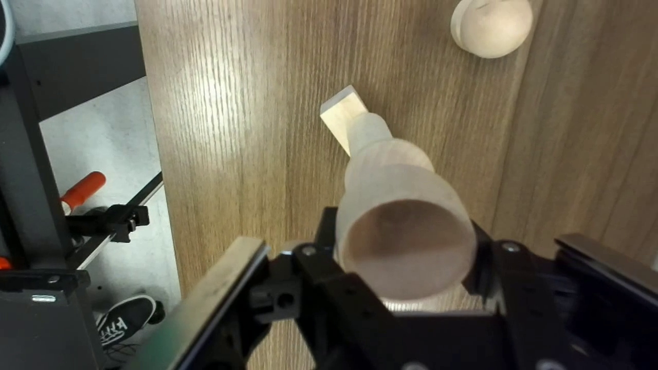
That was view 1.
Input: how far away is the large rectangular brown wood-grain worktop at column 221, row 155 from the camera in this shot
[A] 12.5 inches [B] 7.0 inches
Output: A
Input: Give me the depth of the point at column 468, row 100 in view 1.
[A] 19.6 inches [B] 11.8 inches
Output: B
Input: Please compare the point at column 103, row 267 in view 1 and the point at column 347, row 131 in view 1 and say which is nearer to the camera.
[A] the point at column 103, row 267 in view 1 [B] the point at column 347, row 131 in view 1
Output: B
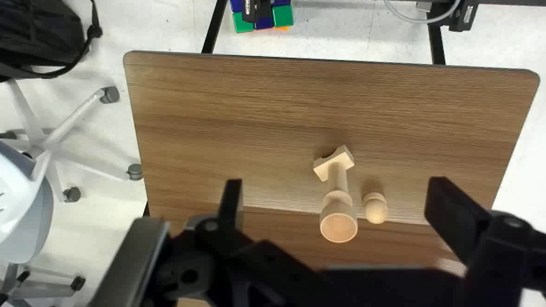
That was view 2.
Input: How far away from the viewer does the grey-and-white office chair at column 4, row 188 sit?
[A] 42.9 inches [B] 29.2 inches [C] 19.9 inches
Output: A
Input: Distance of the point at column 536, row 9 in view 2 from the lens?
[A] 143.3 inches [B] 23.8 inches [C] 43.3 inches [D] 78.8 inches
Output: C
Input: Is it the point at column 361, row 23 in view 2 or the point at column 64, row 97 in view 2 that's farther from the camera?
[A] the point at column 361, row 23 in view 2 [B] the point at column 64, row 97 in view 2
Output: B
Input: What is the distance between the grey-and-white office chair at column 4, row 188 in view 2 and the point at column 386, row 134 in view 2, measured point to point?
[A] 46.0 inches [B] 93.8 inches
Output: A
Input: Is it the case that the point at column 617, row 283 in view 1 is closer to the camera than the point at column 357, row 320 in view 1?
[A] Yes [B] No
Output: B
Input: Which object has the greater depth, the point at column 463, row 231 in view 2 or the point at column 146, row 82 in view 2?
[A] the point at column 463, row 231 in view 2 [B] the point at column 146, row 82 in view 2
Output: B
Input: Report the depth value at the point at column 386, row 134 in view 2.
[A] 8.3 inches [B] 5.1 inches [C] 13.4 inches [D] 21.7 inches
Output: D
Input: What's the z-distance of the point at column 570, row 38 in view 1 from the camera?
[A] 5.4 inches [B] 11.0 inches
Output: B
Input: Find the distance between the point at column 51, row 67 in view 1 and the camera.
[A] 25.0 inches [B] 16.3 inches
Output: B
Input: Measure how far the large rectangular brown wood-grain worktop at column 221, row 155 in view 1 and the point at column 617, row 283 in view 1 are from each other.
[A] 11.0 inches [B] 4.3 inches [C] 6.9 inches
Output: A
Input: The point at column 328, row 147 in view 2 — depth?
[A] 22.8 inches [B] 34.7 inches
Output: A
